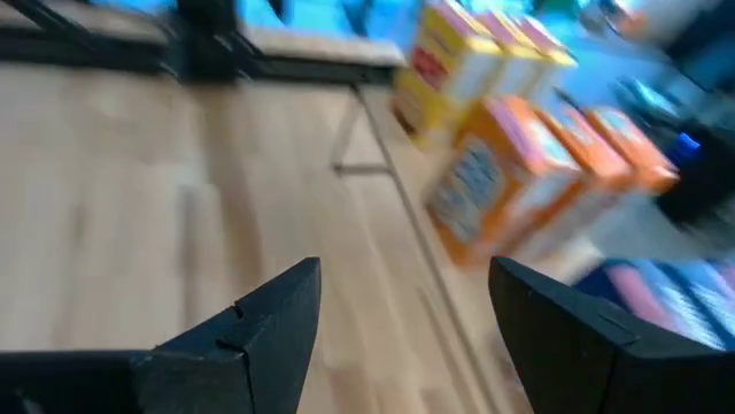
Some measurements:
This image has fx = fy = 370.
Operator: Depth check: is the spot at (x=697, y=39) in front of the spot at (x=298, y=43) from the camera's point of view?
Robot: no
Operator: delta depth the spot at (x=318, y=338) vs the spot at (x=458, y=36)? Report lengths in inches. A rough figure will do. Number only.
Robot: 3
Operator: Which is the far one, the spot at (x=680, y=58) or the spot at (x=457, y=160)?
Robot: spot at (x=680, y=58)
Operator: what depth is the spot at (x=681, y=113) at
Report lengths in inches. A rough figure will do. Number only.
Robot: 125
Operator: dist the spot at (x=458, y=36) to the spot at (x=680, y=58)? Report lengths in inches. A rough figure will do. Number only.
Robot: 185
